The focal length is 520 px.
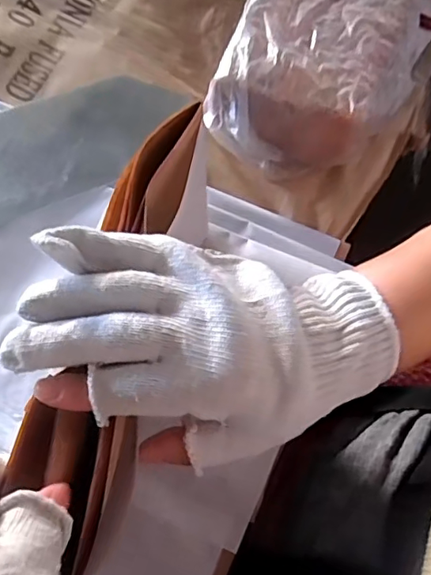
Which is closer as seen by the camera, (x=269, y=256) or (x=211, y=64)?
(x=269, y=256)

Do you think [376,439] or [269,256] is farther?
[269,256]

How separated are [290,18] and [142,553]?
0.420m

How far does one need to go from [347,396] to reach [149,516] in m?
0.158

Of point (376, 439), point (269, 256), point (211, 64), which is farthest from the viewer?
point (211, 64)

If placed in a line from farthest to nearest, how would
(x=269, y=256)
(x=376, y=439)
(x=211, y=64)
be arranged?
1. (x=211, y=64)
2. (x=269, y=256)
3. (x=376, y=439)

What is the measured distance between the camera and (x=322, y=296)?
0.909ft

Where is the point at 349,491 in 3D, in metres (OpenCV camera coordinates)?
(0.082, 0.129, 0.323)

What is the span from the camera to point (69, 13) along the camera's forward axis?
0.504 metres

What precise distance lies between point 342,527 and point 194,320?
0.548ft

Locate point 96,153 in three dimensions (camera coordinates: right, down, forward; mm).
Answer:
(-97, -103, 432)

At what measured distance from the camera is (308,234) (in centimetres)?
43.6

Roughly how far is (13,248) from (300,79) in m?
0.247

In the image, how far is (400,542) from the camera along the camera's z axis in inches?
11.01

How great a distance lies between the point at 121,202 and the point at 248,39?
229 mm

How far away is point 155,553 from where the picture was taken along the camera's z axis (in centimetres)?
32.9

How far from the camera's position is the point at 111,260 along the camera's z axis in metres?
0.243

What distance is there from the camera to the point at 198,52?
1.677 feet

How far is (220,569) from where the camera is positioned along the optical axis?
316mm

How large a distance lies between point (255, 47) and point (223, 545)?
14.63 inches

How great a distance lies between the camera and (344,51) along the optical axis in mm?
451

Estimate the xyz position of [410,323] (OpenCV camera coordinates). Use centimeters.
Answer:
(9.5, 2.1, 27.9)

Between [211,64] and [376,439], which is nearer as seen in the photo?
[376,439]
